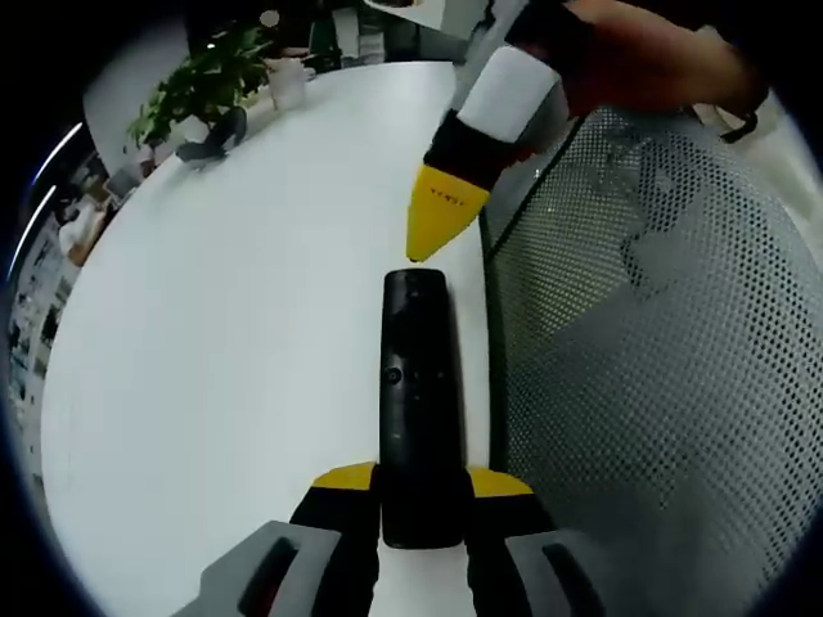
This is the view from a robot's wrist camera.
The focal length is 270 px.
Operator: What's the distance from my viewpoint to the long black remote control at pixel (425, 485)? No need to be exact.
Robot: About 0.11 m.
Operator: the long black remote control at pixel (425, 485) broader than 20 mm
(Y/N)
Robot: Y.
